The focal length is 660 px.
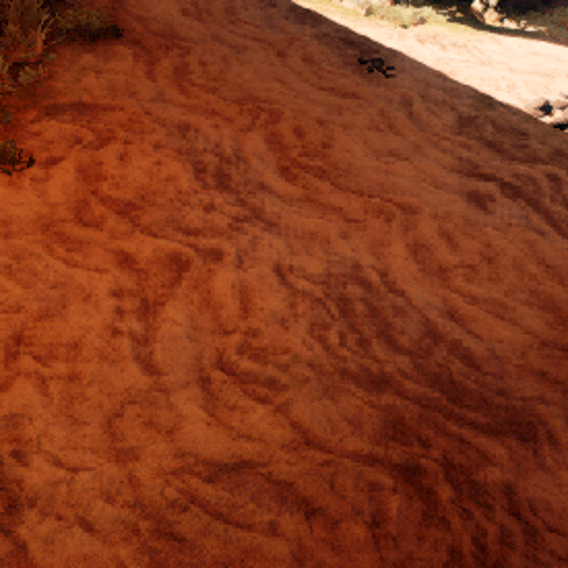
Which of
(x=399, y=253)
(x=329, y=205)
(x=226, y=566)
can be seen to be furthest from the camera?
(x=329, y=205)

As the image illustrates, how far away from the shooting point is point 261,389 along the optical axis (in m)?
2.83

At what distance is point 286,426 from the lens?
2.69m

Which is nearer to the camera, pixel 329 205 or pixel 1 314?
pixel 1 314

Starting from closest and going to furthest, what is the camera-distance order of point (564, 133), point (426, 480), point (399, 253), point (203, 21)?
point (426, 480), point (399, 253), point (564, 133), point (203, 21)

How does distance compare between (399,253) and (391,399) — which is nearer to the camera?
(391,399)

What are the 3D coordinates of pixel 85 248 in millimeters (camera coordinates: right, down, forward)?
(-1013, -178, 3267)

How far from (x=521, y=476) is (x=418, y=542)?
0.56 metres

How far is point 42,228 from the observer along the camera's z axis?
330 cm

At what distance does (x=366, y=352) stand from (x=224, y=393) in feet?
2.38

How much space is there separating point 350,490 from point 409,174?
257 centimetres

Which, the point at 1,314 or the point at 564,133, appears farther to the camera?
the point at 564,133

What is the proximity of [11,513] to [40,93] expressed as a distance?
3.30 metres

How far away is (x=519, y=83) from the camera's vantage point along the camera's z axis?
6.60m

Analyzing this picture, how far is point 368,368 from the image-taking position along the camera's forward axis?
3.05m

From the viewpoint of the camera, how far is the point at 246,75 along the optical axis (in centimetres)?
551

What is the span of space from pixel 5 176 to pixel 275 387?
1983mm

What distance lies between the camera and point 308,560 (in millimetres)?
2326

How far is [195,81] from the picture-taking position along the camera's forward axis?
5229mm

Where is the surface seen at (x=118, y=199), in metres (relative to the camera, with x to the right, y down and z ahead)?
(-0.94, -0.48, 3.64)

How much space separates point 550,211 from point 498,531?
8.40 feet

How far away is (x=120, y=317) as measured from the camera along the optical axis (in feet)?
9.62

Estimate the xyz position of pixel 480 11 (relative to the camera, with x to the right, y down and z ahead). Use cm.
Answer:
(243, -346, 845)
